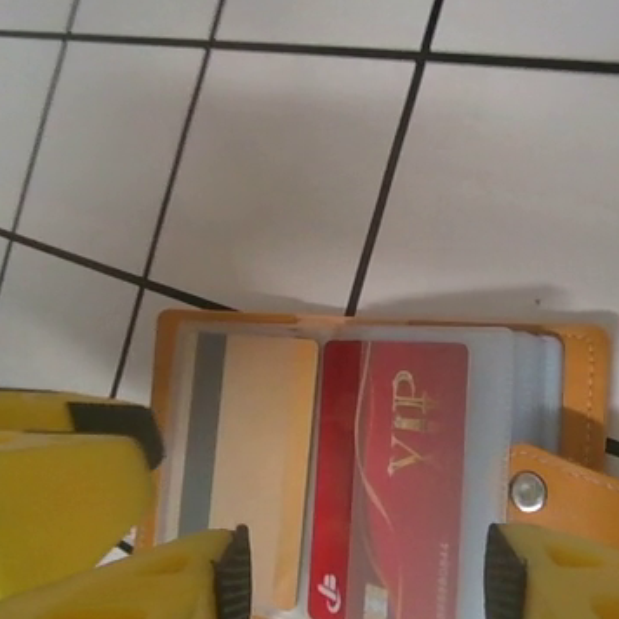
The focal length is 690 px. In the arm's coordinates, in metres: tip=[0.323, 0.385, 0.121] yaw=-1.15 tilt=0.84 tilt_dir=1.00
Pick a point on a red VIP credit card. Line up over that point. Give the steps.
Red VIP credit card: pixel (397, 491)
Where the gripper would land: (553, 514)
Error right in the picture: about -0.045 m
Error up in the picture: about 0.005 m
Picture right, in the arm's axes = (cos(yaw), sin(yaw)) = (cos(-1.15), sin(-1.15)) = (0.408, -0.913)
Picture up, in the arm's axes = (-sin(yaw), cos(yaw)) = (0.913, 0.408)
Move = error right * picture right + error up * picture up = -0.045 * (0.408, -0.913) + 0.005 * (0.913, 0.408) = (-0.014, 0.043) m
Goal = tip + move = (0.323, 0.385) + (-0.014, 0.043) = (0.309, 0.428) m
Distance to move = sqrt((-0.014)^2 + 0.043^2) = 0.045 m
Lined up already (within 0.02 m)? 0.045 >= 0.02, so no
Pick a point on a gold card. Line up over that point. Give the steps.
Gold card: pixel (259, 459)
Where the gripper would land: (553, 514)
Error right in the picture: about -0.096 m
Error up in the picture: about 0.014 m
Picture right, in the arm's axes = (cos(yaw), sin(yaw)) = (cos(-1.15), sin(-1.15)) = (0.408, -0.913)
Picture up, in the arm's axes = (-sin(yaw), cos(yaw)) = (0.913, 0.408)
Move = error right * picture right + error up * picture up = -0.096 * (0.408, -0.913) + 0.014 * (0.913, 0.408) = (-0.026, 0.093) m
Goal = tip + move = (0.323, 0.385) + (-0.026, 0.093) = (0.297, 0.478) m
Distance to move = sqrt((-0.026)^2 + 0.093^2) = 0.097 m
Lined up already (within 0.02 m)? 0.097 >= 0.02, so no
